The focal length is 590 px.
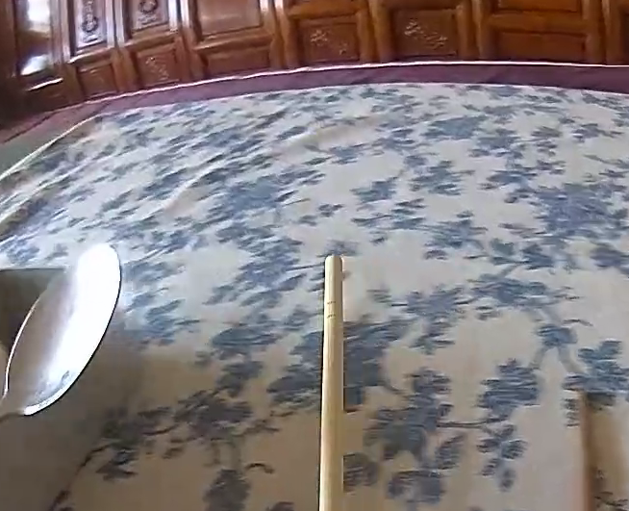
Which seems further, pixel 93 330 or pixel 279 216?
pixel 279 216

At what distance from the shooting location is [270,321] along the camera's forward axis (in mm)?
302

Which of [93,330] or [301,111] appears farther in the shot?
[301,111]

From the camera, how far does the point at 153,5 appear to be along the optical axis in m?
1.453

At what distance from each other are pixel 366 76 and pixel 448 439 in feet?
3.363

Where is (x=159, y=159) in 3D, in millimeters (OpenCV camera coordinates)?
(-152, -100, 573)

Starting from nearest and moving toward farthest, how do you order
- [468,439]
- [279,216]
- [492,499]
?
[492,499], [468,439], [279,216]

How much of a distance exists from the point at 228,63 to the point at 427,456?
136.0cm

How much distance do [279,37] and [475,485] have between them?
130.9 centimetres

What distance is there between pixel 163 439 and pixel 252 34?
1.291 metres

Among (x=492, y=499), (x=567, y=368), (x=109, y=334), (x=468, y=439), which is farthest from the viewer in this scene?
(x=109, y=334)

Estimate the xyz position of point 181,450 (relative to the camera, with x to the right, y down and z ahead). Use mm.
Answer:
(-57, 80, 235)

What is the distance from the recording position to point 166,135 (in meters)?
0.641

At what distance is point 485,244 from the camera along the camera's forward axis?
0.325m

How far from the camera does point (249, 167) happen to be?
49.3 centimetres

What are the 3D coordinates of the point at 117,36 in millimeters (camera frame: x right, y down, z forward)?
(-536, -640, 1527)

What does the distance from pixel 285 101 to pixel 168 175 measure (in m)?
0.193

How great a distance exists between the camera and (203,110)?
0.705 m

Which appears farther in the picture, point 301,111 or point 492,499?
point 301,111

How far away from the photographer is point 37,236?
0.478m

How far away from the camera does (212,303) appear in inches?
12.83

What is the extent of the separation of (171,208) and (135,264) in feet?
0.255

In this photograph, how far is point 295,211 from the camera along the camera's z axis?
1.329 ft
